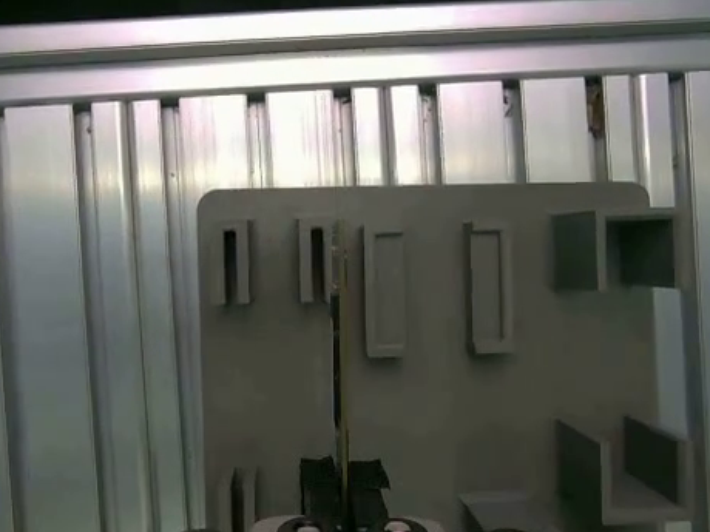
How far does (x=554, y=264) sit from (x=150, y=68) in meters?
0.206

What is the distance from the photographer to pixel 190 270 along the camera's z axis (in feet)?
0.909

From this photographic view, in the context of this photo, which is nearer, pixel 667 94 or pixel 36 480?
pixel 36 480

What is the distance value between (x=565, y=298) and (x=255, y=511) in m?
0.168

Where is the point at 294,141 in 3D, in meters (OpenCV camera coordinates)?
(-0.028, -0.058, 0.281)

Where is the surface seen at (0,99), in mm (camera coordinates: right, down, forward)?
(-162, -77, 264)

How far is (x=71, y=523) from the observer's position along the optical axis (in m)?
0.273

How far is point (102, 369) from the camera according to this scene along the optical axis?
0.274 metres

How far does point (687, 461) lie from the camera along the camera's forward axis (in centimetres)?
25.8

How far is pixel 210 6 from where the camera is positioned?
110.2 cm

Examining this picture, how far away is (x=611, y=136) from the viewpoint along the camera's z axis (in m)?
0.297

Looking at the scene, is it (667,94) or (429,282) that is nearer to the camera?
(429,282)

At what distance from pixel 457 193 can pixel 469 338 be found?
66 millimetres

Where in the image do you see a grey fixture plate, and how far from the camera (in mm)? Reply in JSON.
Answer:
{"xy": [443, 414], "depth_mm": 283}

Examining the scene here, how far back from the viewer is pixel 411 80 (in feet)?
0.940

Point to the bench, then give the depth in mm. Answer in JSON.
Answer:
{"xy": [43, 335], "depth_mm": 270}

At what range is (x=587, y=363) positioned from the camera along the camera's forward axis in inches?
11.42

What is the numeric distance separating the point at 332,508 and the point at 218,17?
22.7 centimetres
